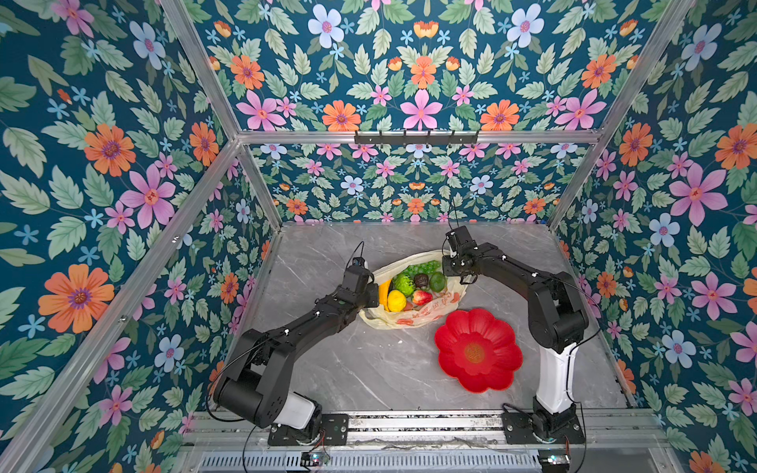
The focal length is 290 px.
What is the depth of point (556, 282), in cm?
57.5
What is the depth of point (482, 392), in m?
0.790
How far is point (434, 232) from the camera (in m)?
1.211
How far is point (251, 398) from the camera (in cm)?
43.5
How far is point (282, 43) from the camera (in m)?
0.755
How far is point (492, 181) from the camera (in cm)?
111.8
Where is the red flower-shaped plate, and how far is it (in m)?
(478, 349), 0.891 m
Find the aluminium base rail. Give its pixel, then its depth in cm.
(379, 443), 73.8 cm
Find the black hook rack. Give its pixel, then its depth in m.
(381, 139), 0.935 m
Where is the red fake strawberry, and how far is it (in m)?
(420, 297), 0.963 m
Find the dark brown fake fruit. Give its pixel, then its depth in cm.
(422, 280), 99.7 cm
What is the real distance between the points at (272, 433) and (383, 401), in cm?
29.4
